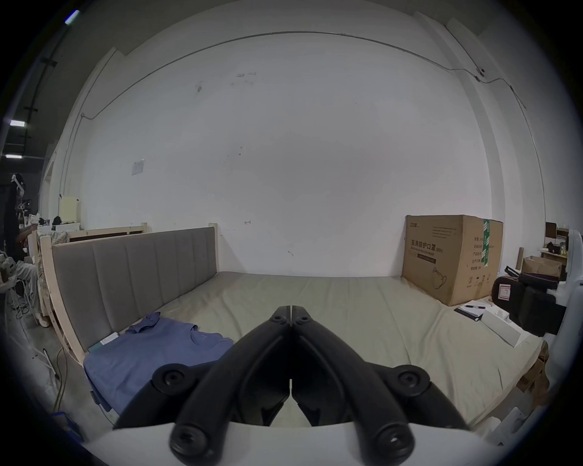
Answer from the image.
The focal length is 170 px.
1. What's the distance to the surface at column 286, row 177 from the camera position in inches?
48.7 in
2. Tell me how much more distant the surface at column 323, row 105 is than the surface at column 409, row 328. (Unit: inches)
25.1 in
3. Can you tell if the surface at column 219, row 318 is more than 10 in away from the camera? Yes or no?
yes
4. Of the surface at column 387, row 314 and the surface at column 188, row 227, which sits deeper in the scene?
the surface at column 188, row 227
5. Estimate how far the surface at column 409, row 328 lies from the surface at column 387, row 314 in the physical scene. (Unit: inches)
5.4 in
6. Please report the distance between the lens and the surface at column 439, row 290. (Unit: inches)
28.8 in
